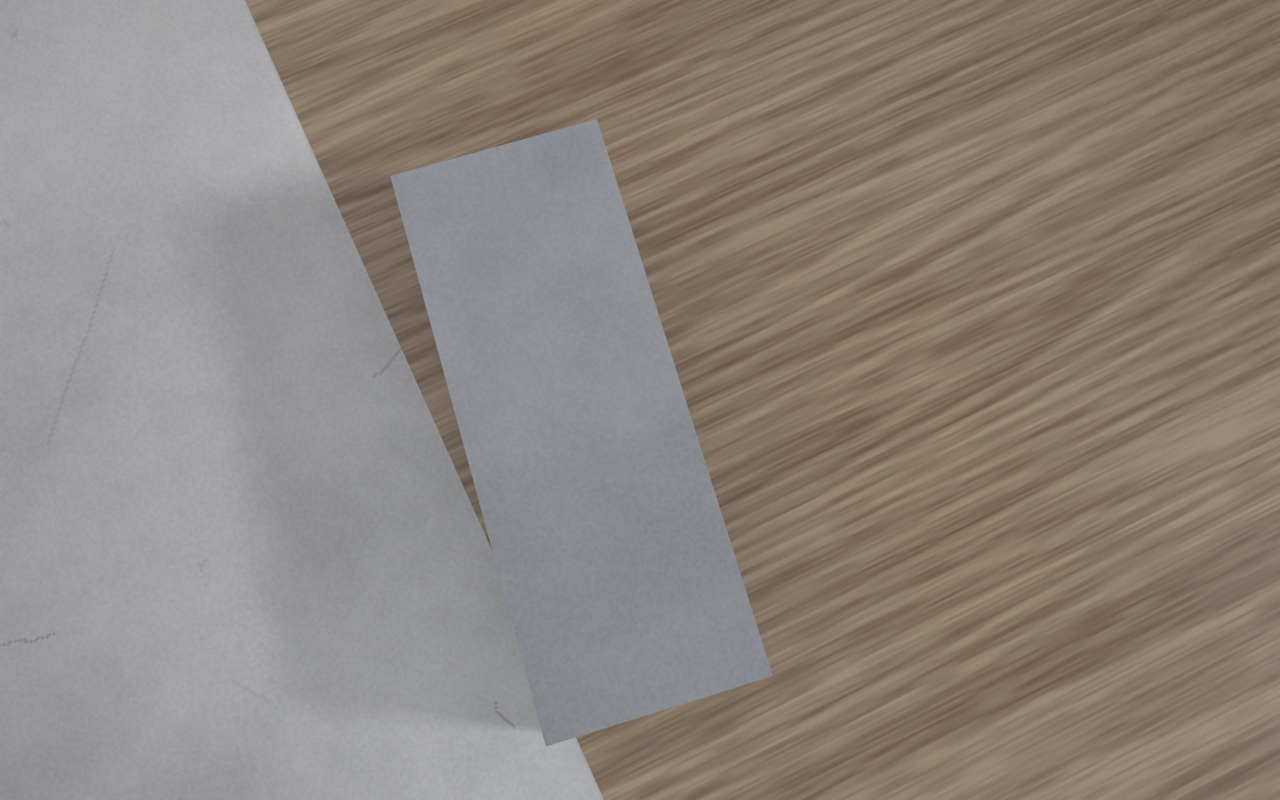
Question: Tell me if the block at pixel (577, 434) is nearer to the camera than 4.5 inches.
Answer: No

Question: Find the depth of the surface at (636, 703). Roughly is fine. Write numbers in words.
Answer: Eight inches

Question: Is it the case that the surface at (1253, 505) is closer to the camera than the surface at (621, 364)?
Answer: No

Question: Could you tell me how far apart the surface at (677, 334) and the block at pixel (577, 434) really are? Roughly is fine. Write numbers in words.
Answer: Two inches

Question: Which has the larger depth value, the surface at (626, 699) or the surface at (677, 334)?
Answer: The surface at (677, 334)

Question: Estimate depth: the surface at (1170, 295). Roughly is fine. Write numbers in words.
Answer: Ten inches

